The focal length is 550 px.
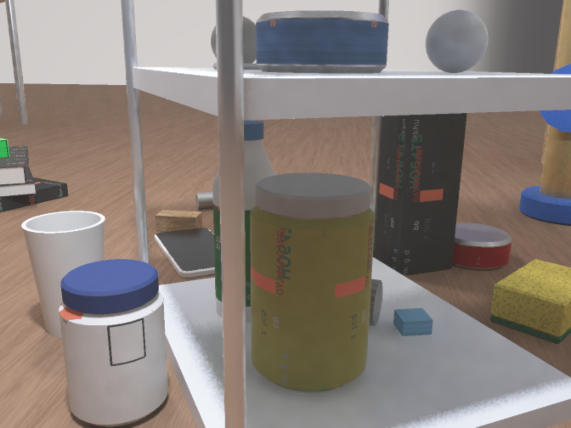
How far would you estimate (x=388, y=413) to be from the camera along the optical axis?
13.67 inches

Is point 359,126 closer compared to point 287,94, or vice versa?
point 287,94

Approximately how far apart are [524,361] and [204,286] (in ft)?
0.954

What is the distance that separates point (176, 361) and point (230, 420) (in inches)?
6.27

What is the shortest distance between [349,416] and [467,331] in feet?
0.521

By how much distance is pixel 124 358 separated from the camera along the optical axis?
0.341 m

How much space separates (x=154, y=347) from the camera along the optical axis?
35.6 cm

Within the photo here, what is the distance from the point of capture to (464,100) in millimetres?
269

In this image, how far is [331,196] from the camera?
0.332 metres

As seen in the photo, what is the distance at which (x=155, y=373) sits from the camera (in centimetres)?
36.1

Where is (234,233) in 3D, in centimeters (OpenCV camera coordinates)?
(-2.2, 0.8, 23.4)

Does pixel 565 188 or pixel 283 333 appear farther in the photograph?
pixel 565 188

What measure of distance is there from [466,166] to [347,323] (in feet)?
3.276

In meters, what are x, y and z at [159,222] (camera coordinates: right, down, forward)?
(-0.176, 0.012, 0.763)

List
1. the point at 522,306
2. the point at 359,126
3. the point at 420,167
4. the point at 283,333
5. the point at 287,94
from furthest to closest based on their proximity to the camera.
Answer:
the point at 359,126
the point at 420,167
the point at 522,306
the point at 283,333
the point at 287,94

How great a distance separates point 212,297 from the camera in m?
0.513

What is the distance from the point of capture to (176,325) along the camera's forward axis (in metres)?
0.458
